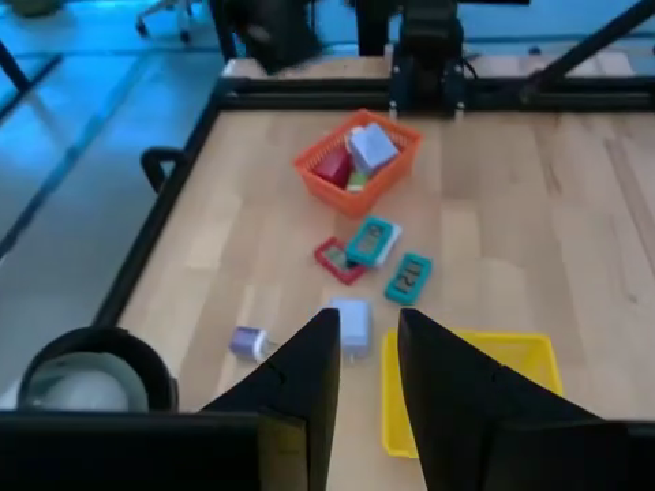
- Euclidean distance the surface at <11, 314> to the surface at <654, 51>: 200.2 cm
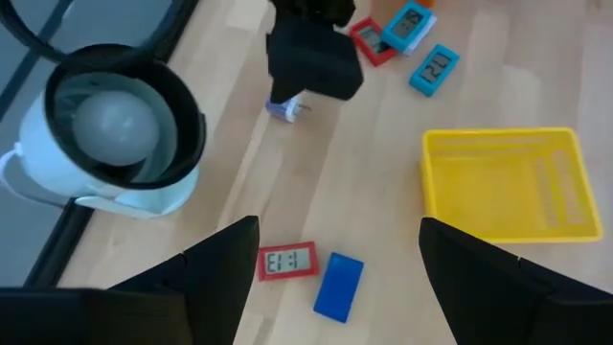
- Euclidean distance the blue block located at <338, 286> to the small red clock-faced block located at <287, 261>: 5.8 cm
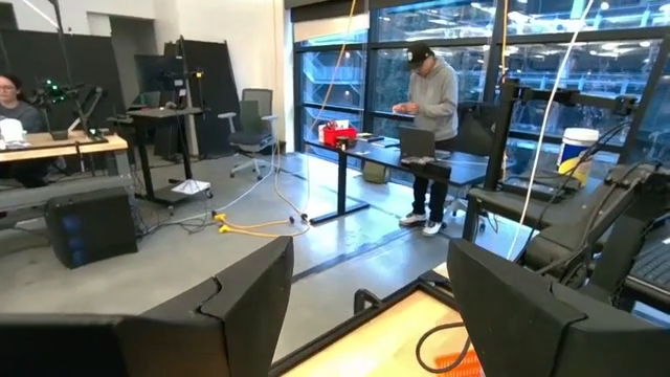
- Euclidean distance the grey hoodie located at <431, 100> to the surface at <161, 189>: 283.5 cm
